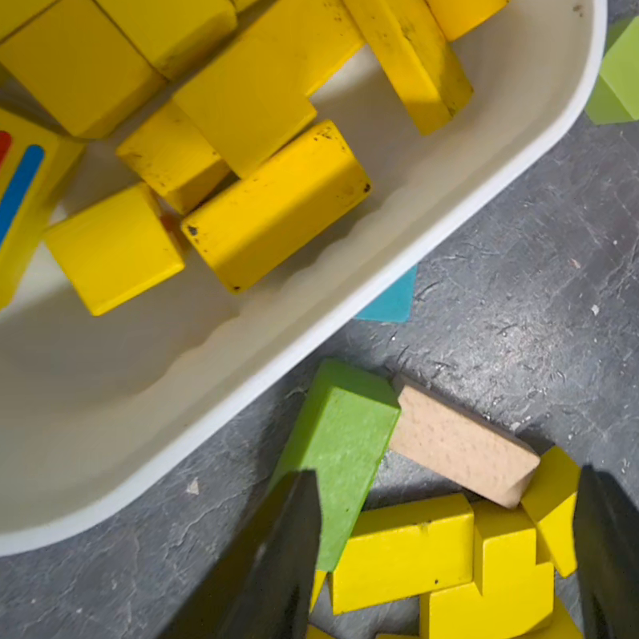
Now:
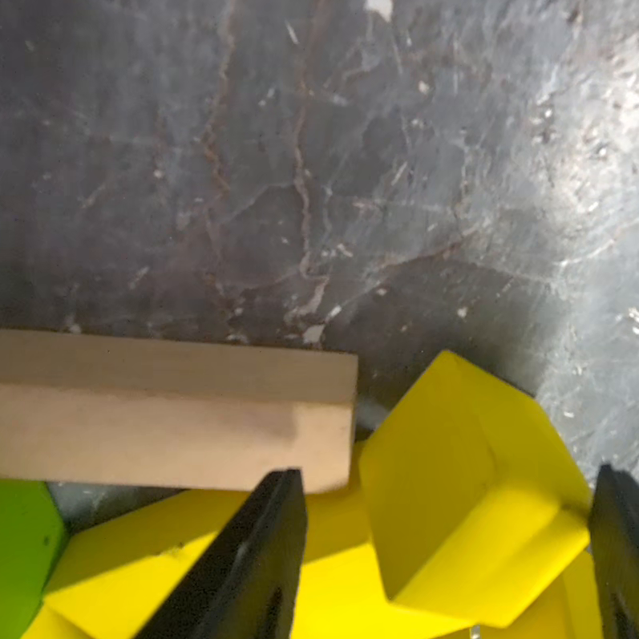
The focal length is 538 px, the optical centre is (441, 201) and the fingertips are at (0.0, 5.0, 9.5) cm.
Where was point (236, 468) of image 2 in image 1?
[486, 477]
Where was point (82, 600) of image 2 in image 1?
[356, 548]
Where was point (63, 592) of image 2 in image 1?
[356, 539]
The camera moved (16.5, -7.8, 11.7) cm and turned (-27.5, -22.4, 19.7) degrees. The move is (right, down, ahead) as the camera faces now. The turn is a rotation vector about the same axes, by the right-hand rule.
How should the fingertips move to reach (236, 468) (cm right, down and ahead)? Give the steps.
In image 1: (486, 477)
Lens distortion: small
With the camera's turn undone = (486, 477) rotated by (27.5, 22.4, -19.7) degrees = (751, 147)
Disparity in x = 751 - 236 = 515 px
Pixels from centre = 751 - 441 = 310 px
Depth = (focal length * move right - pixels from centre * move ahead) / disparity = (538 * 16.5 - 310 * 11.7) / 515 = (8877 - 3627) / 515 = 5250 / 515 = 10.2 cm
Right of the camera: about -3.9 cm
Down from the camera: about 4.8 cm
Offset = (right, down, depth) - fingertips = (-3.9, 4.8, 10.2) - (0.0, 5.0, 9.5) = (-3.9, -0.2, 0.7) cm
If I closed now, would that point be between the fingertips? maybe
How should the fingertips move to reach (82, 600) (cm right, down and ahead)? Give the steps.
In image 1: (356, 548)
Lens distortion: small
With the camera's turn undone = (356, 548) rotated by (27.5, 22.4, -19.7) degrees = (634, 233)
Disparity in x = 634 - 82 = 552 px
Pixels from centre = 634 - 441 = 193 px
Depth = (focal length * move right - pixels from centre * move ahead) / disparity = (538 * 16.5 - 193 * 11.7) / 552 = (8877 - 2258.1) / 552 = 6618.9 / 552 = 12.0 cm
Right of the camera: about -8.1 cm
Down from the camera: about 8.4 cm
Offset = (right, down, depth) - fingertips = (-8.1, 8.4, 12.0) - (0.0, 5.0, 9.5) = (-8.1, 3.4, 2.5) cm
If I closed now, would that point be between the fingertips? no
